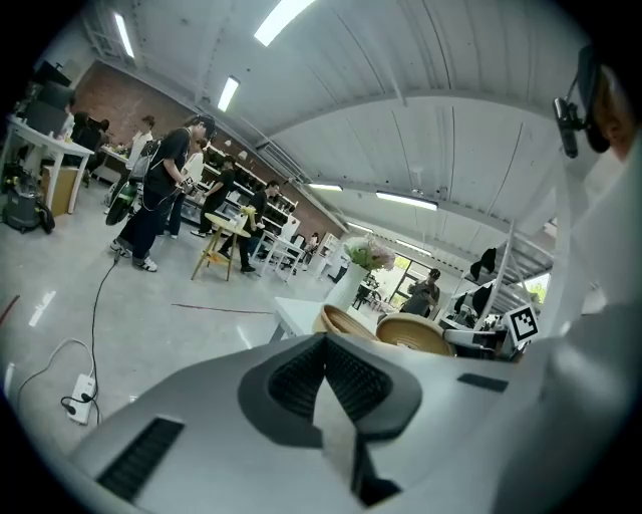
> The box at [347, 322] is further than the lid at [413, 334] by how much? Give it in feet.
0.5 ft
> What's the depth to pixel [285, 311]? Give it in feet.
1.5 ft
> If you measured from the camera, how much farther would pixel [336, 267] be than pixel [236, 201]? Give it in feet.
5.7 ft
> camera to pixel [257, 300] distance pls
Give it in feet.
6.1 ft
